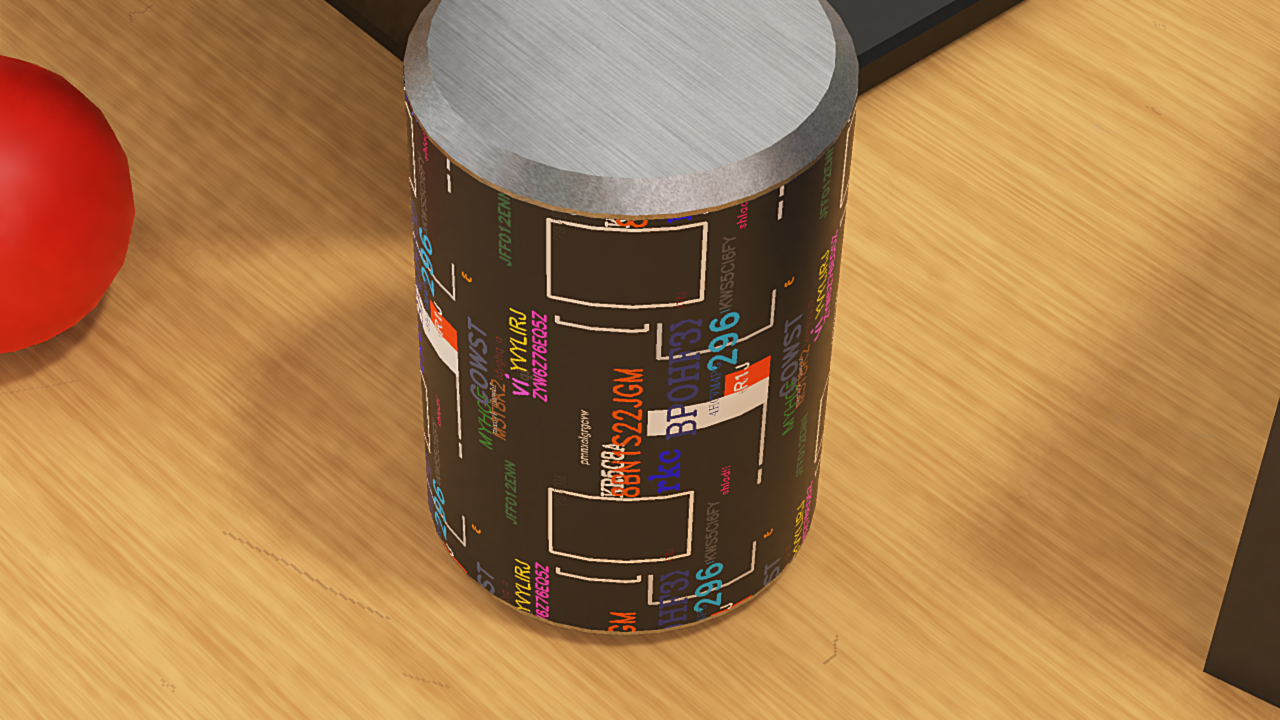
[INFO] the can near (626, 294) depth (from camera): 0.411 m
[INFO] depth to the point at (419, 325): 0.456 m
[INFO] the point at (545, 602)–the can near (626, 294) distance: 0.081 m
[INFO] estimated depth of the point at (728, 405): 0.435 m
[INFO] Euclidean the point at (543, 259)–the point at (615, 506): 0.057 m
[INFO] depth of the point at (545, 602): 0.469 m
